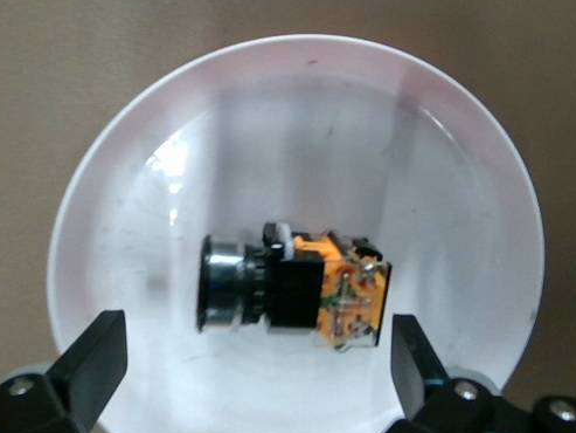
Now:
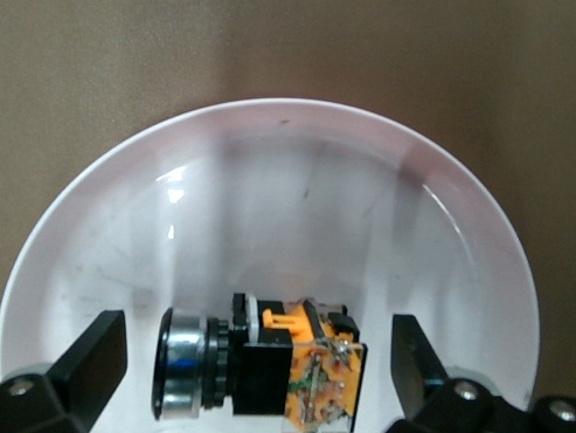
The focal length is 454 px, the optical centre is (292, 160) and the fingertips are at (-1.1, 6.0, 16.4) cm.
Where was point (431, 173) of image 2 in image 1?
[442, 108]
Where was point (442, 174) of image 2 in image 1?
[452, 109]
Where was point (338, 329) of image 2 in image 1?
[362, 253]
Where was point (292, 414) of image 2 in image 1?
[323, 328]
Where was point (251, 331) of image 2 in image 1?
[286, 248]
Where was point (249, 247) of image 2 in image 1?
[278, 181]
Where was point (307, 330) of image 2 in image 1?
[335, 252]
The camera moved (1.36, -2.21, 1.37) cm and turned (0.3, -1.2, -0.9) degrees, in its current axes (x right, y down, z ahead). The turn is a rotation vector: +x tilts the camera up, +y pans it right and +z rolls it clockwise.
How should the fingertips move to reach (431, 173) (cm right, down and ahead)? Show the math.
Match in image 1: (442, 108)
Lens distortion: small
With the camera's turn undone = (442, 108) rotated by (-0.3, 1.2, 0.9) degrees = (453, 112)
Parallax in y = 112 - 173 = -61 px
Pixels from centre = 112 - 160 = -48 px
Depth = (focal length * move down - pixels from centre * move ahead) / parallax = (454 * (-2.21) - (-48) * 1.37) / (-61) = (-1003.34 - (-65.76)) / (-61) = -937.58 / (-61) = 15.4 cm
Right of the camera = (x - centre x) * depth / focal length = (431 - 292) * 15.4 / 454 = 4.7 cm
Down from the camera = (y - centre y) * depth / focal length = (173 - 160) * 15.4 / 454 = 0.4 cm
Offset = (right, down, depth) - fingertips = (4.7, 0.4, 15.4) - (-1.1, 6.0, 16.4) = (5.8, -5.6, -1.0) cm
Would closing now pinch that exact spot? no
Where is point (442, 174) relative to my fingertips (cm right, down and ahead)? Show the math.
Match in image 1: (452, 109)
Lens distortion: small
With the camera's turn undone = (452, 109) rotated by (-0.3, 1.2, 0.9) degrees = (463, 114)
Parallax in y = 114 - 174 = -60 px
Pixels from centre = 114 - 160 = -46 px
Depth = (focal length * move down - pixels from centre * move ahead) / parallax = (454 * (-2.21) - (-46) * 1.37) / (-60) = (-1003.34 - (-63.02)) / (-60) = -940.32 / (-60) = 15.7 cm
Right of the camera = (x - centre x) * depth / focal length = (442 - 292) * 15.7 / 454 = 5.2 cm
Down from the camera = (y - centre y) * depth / focal length = (174 - 160) * 15.7 / 454 = 0.5 cm
Offset = (right, down, depth) - fingertips = (5.2, 0.5, 15.7) - (-1.1, 6.0, 16.4) = (6.3, -5.5, -0.7) cm
Would closing now pinch that exact spot? no
